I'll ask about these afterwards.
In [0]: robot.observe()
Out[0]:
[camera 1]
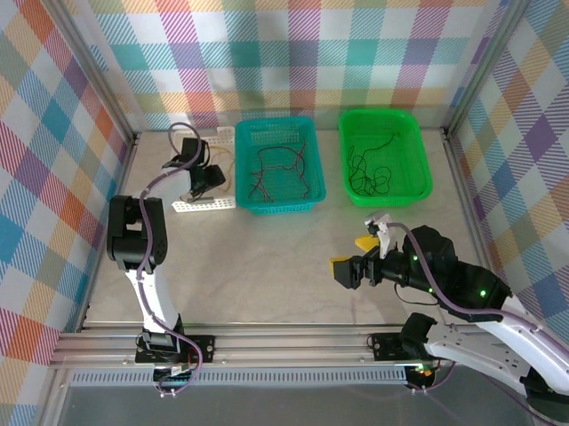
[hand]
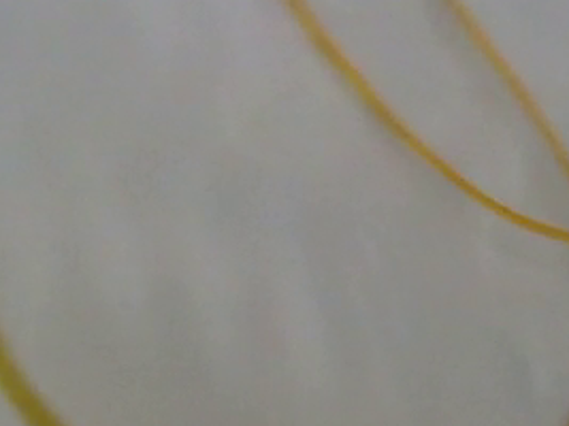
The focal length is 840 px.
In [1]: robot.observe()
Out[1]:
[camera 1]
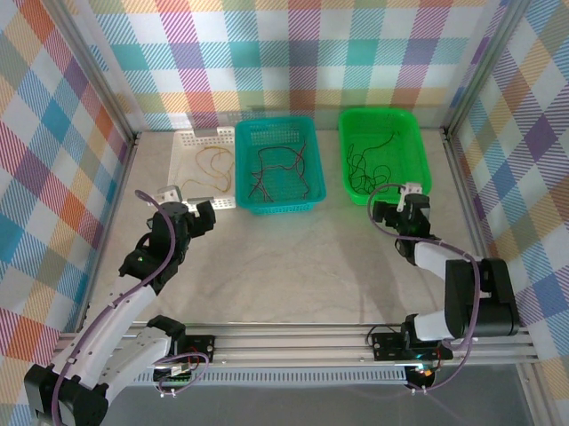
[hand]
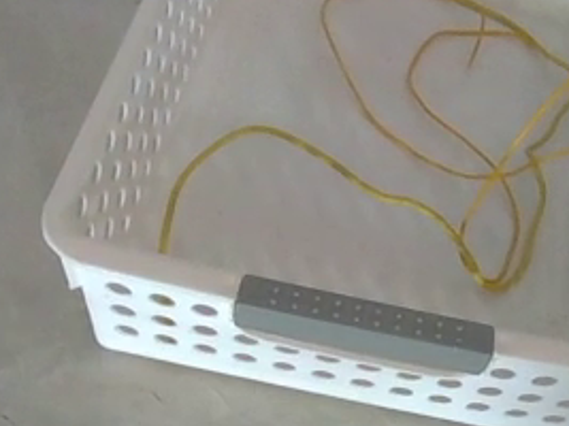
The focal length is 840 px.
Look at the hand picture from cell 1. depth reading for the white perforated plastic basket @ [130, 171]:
34 cm
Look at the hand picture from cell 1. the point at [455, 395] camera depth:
29 cm
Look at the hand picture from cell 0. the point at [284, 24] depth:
15 cm
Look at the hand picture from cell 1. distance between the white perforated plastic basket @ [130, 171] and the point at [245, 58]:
12 cm
